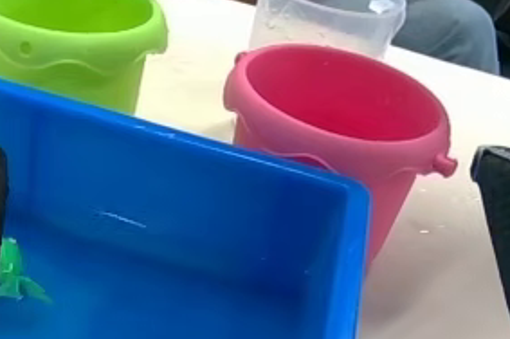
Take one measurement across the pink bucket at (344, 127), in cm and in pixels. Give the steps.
Physical span ≈ 10.6 cm
Edges: (260, 50), (409, 186)
Span in the image = sqrt((409 - 260)^2 + (186 - 50)^2) = 202 px
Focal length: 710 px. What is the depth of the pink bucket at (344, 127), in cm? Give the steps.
Distance = focal length * physical span / span in the image = 710 * 10.6 / 202 = 37.3 cm
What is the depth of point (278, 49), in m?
0.377
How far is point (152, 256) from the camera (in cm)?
34.2
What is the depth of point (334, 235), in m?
0.293
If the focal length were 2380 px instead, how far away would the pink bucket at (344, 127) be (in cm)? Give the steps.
Distance = focal length * physical span / span in the image = 2380 * 10.6 / 202 = 124.9 cm
